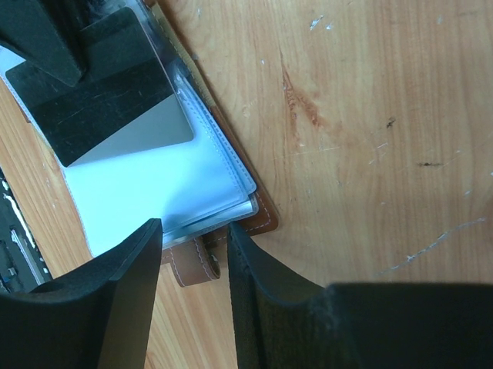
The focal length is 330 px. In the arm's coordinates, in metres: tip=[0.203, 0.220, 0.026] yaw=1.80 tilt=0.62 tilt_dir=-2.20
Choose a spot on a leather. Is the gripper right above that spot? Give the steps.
Leather: pixel (190, 257)
Spot straight below the gripper: (191, 226)
Error right in the picture ~ 0.000 m
Error up in the picture ~ -0.016 m
Picture right, in the arm's axes = (cos(yaw), sin(yaw)) = (cos(1.80), sin(1.80)) = (-0.227, 0.974)
Picture up, in the arm's axes = (-sin(yaw), cos(yaw)) = (-0.974, -0.227)
Move = error right * picture right + error up * picture up = 0.000 * (-0.227, 0.974) + (-0.016) * (-0.974, -0.227) = (0.016, 0.004) m
Target = tip + move = (0.203, 0.220) + (0.016, 0.004) = (0.219, 0.224) m
Length of the move = sqrt(0.016**2 + 0.004**2) = 0.016 m
Lined up (within 0.02 m)? 0.016 < 0.02, so yes
